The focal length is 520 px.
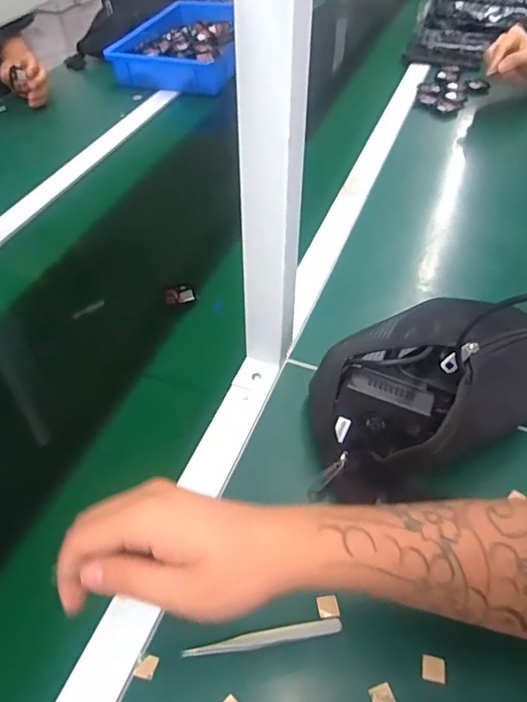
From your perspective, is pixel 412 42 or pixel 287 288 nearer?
pixel 287 288

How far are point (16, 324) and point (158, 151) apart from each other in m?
0.431

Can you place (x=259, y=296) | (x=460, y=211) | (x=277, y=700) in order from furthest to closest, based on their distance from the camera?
(x=460, y=211), (x=259, y=296), (x=277, y=700)

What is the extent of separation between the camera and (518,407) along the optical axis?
497 mm

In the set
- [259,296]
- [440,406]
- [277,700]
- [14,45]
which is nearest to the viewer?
[277,700]

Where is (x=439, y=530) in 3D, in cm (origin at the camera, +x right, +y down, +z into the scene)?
(10.5, 10.8, 30.9)

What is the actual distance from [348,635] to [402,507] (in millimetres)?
126

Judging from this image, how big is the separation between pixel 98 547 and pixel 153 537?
0.030 metres

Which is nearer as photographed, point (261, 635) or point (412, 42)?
point (261, 635)

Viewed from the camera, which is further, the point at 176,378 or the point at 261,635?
the point at 176,378

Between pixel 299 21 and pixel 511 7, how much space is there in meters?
1.085

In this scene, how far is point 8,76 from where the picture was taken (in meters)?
0.985

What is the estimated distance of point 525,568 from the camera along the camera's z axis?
0.302 meters

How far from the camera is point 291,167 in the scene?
0.402m

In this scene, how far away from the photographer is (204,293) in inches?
25.32

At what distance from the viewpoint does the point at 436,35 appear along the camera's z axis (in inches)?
47.86

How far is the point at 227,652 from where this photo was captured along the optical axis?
366mm

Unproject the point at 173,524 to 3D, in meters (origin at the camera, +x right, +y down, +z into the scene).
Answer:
(-0.048, 0.092, 0.270)

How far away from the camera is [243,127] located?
1.273ft

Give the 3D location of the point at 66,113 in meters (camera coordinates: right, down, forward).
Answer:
(-0.413, -0.496, 1.106)

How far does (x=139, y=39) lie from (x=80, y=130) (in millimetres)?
239

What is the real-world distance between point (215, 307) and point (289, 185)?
9.26 inches

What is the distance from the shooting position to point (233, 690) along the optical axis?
353 millimetres
